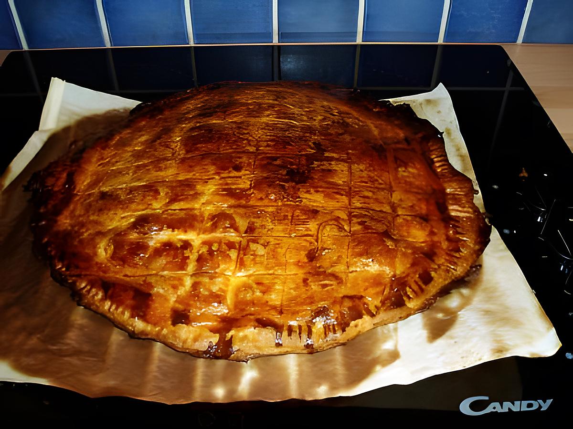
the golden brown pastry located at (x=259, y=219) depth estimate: 59.6 cm
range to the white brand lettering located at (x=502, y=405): 54.3 cm
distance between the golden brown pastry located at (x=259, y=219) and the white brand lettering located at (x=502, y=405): 21.3 cm
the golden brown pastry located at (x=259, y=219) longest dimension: 33.7 cm
